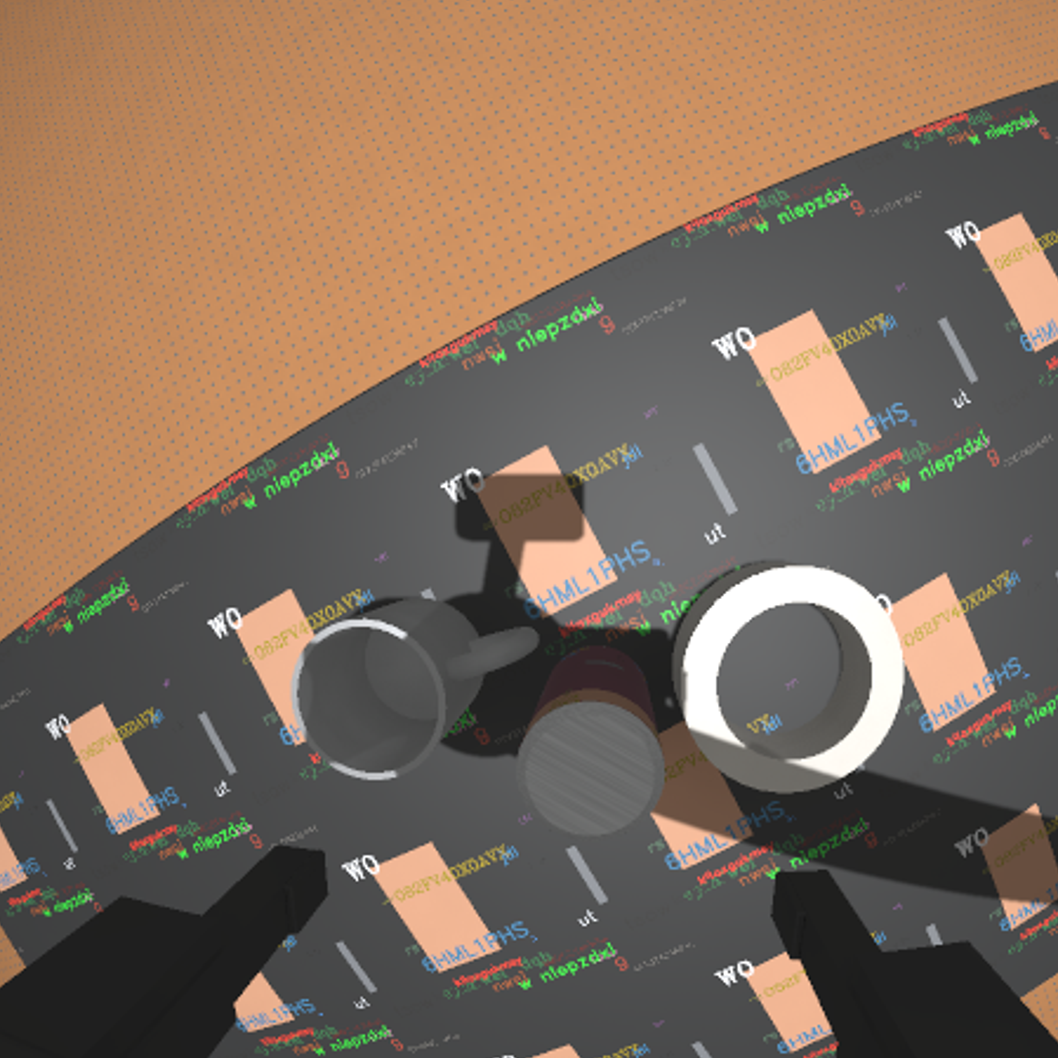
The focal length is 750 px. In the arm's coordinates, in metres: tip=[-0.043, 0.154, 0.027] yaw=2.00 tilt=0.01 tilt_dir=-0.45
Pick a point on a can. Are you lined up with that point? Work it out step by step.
Can: at (592, 748)
Going straight down, the gripper lands at: (575, 729)
Offset right in the picture ≈ 0.006 m
Offset up in the picture ≈ -0.006 m
Picture right, in the arm's axes = (cos(yaw), sin(yaw)) = (cos(2.00), sin(2.00)) = (-0.416, 0.909)
Picture up, in the arm's axes = (-sin(yaw), cos(yaw)) = (-0.909, -0.416)
Move = offset right · picture right + offset up · picture up = 0.006 · (-0.416, 0.909) + (-0.006) · (-0.909, -0.416) = (0.003, 0.008) m
Goal = tip + move = (-0.043, 0.154) + (0.003, 0.008) = (-0.040, 0.162) m
Distance to move = √(0.003² + 0.008²) = 0.009 m
Lined up (within 0.02 m)? 0.009 < 0.02, so yes
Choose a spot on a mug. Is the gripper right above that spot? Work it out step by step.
Mug: at (389, 689)
Going straight down, the gripper lands at: (575, 729)
Offset right in the picture ≈ -0.106 m
Offset up in the picture ≈ -0.020 m, ignoring height (the point only appears above the landing spot because of the viewpoint)
Picture right, in the arm's axes = (cos(yaw), sin(yaw)) = (cos(2.00), sin(2.00)) = (-0.416, 0.909)
Picture up, in the arm's axes = (-sin(yaw), cos(yaw)) = (-0.909, -0.416)
Move = offset right · picture right + offset up · picture up = -0.106 · (-0.416, 0.909) + (-0.020) · (-0.909, -0.416) = (0.062, -0.088) m
Goal = tip + move = (-0.043, 0.154) + (0.062, -0.088) = (0.019, 0.066) m
Distance to move = √(0.062² + (-0.088)²) = 0.108 m
Lined up (within 0.02 m)? 0.108 ≥ 0.02, so no
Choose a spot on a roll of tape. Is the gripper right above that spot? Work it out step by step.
Roll of tape: at (849, 705)
Going straight down, the gripper lands at: (575, 729)
Offset right in the picture ≈ 0.133 m
Offset up in the picture ≈ -0.016 m, ignoring height (the point only appears above the landing spot because of the viewpoint)
Picture right, in the arm's axes = (cos(yaw), sin(yaw)) = (cos(2.00), sin(2.00)) = (-0.416, 0.909)
Picture up, in the arm's axes = (-sin(yaw), cos(yaw)) = (-0.909, -0.416)
Move = offset right · picture right + offset up · picture up = 0.133 · (-0.416, 0.909) + (-0.016) · (-0.909, -0.416) = (-0.041, 0.128) m
Goal = tip + move = (-0.043, 0.154) + (-0.041, 0.128) = (-0.084, 0.282) m
Distance to move = √((-0.041)² + 0.128²) = 0.134 m
Lined up (within 0.02 m)? 0.134 ≥ 0.02, so no
